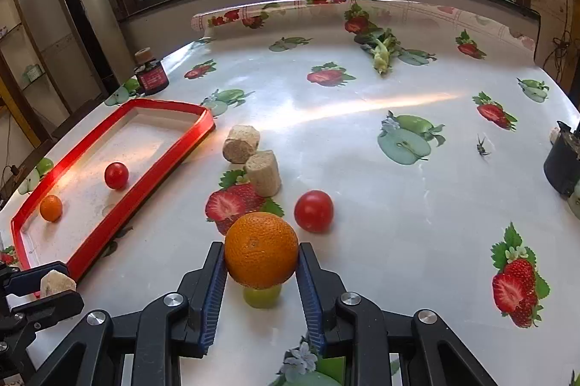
> Dragging both straight at the camera, does the dark jar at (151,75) reach it before the red tomato at (313,212)?
No.
> Was the camera aimed too far left to have the dark jar centred?
No.
> If the dark jar and the red tomato at (313,212) swapped places, which one would move rightward in the picture, the red tomato at (313,212) or the dark jar?
The dark jar.
> Would the dark jar lead if the red tomato at (313,212) and the dark jar got reeled in toward the camera together?
No.
